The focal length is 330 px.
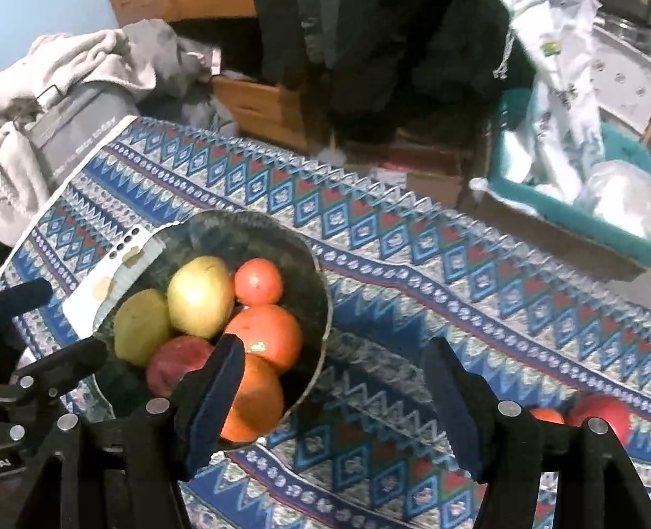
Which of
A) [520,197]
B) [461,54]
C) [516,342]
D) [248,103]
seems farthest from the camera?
[248,103]

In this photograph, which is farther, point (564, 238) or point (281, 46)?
point (281, 46)

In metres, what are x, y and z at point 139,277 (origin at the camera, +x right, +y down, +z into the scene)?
(-0.220, 0.016, 0.346)

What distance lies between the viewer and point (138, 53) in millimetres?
505

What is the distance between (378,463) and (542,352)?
0.626 feet

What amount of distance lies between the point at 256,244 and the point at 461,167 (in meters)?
0.513

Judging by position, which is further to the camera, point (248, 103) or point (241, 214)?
point (248, 103)

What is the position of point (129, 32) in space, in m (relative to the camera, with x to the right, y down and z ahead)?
(-0.500, -0.580, 0.567)

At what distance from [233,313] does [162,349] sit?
7.7 cm

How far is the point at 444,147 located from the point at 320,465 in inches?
27.70

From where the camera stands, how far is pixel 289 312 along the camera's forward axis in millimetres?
292

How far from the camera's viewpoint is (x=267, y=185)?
15.11 inches

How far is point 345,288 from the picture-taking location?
0.317 metres

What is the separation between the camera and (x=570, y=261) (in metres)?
0.433

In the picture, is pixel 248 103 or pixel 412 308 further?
pixel 248 103

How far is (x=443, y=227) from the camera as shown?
31.2cm

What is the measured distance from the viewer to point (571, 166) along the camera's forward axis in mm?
398

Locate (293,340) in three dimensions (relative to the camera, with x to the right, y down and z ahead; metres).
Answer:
(-0.025, 0.060, 0.254)

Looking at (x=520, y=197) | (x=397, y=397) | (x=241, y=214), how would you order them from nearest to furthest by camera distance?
(x=397, y=397)
(x=241, y=214)
(x=520, y=197)

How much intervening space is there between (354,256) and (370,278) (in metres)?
0.033

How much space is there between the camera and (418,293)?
0.938 ft

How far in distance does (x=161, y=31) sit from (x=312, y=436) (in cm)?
90.9

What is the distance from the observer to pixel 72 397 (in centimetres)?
26.0
